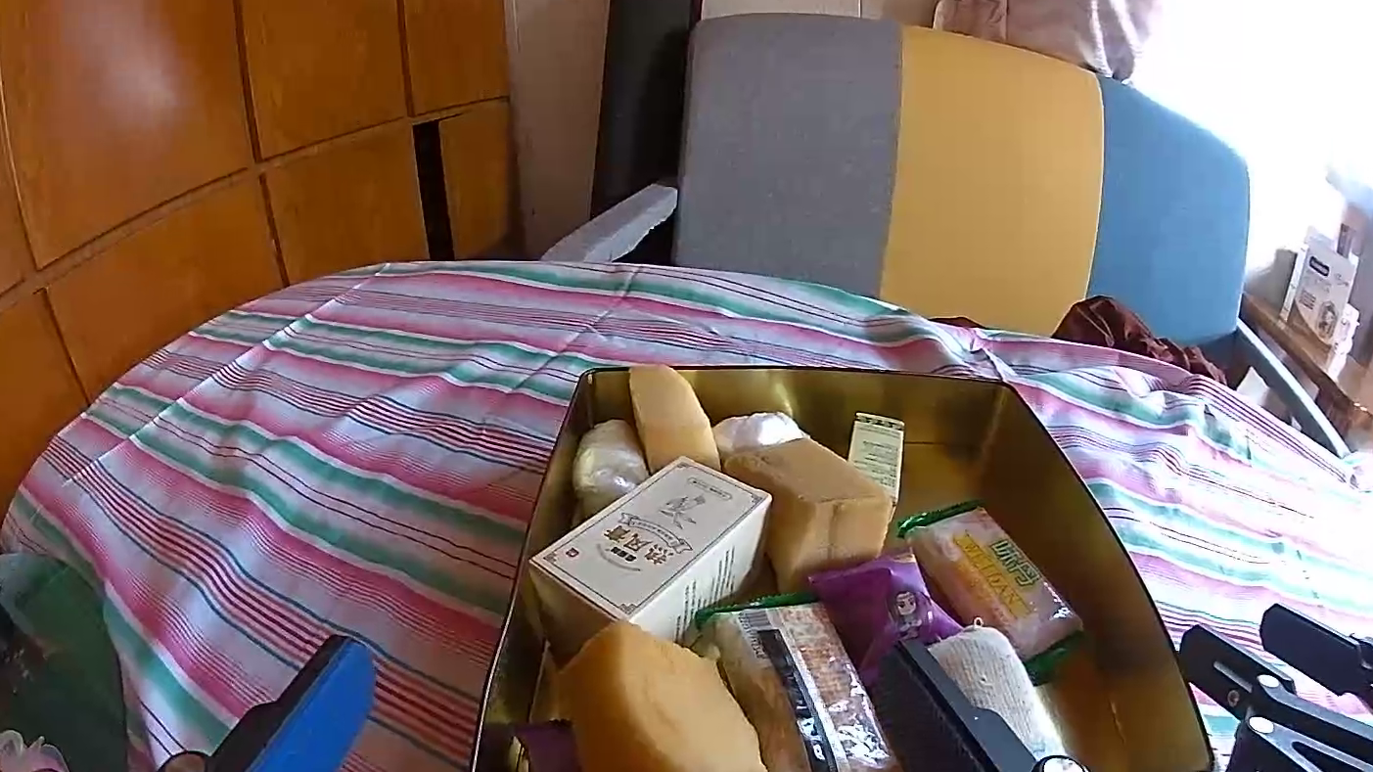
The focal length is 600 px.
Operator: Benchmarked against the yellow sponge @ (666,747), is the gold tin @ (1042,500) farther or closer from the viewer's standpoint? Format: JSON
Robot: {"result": "farther"}
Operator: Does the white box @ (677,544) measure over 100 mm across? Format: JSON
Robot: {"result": false}
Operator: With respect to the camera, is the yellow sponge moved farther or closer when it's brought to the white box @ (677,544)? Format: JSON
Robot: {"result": "farther"}
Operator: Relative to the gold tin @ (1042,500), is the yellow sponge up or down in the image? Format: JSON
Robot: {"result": "down"}
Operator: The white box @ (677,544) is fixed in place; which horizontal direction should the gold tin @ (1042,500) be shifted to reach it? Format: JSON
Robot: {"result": "left"}
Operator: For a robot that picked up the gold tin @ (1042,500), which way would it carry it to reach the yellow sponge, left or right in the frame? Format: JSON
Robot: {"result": "left"}
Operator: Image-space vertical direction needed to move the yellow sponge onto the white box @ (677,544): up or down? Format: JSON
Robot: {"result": "up"}
